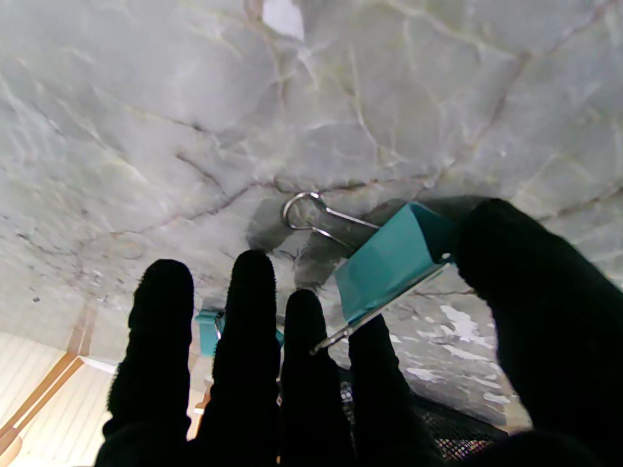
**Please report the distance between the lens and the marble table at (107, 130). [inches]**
4.3 inches

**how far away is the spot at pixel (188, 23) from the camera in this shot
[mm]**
77 millimetres

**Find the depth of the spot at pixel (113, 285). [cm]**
21.7 centimetres

